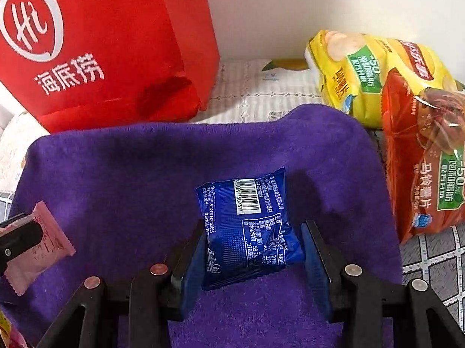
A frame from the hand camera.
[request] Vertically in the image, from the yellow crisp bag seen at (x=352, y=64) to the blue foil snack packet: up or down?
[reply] down
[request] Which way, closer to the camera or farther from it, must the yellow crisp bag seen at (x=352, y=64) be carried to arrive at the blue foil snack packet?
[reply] closer
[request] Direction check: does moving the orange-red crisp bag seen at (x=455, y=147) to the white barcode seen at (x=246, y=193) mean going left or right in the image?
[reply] left
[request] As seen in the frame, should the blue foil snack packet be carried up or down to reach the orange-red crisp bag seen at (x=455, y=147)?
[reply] up
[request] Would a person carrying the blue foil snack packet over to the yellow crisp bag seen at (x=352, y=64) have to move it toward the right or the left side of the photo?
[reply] right
